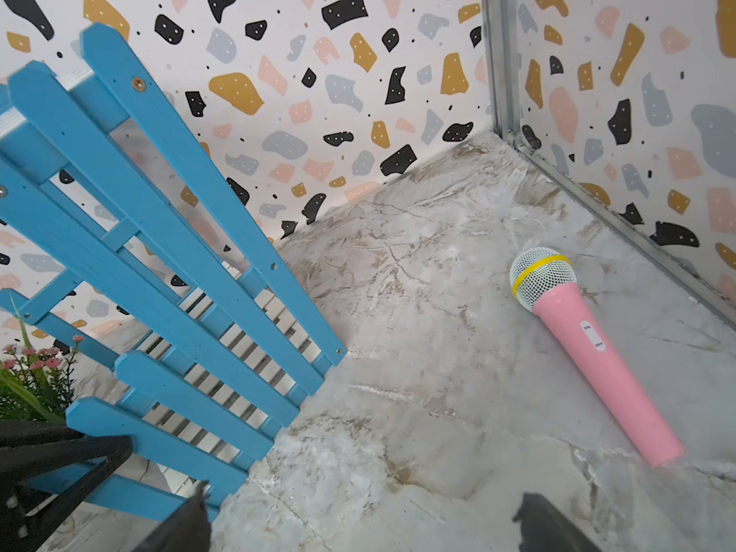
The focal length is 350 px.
how far forward must the claw go to be level with the pink toy microphone
Measure in cm. 15.5 cm
The gripper must shift which way to line up with the pink toy microphone, left or right? right
